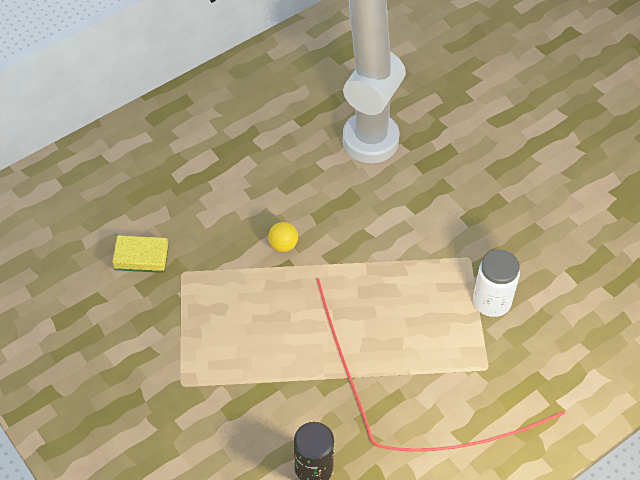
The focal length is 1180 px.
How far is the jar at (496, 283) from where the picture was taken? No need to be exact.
7 feet.

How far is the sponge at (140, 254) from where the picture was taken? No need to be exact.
7 feet.

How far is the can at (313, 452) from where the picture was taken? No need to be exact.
6 feet.

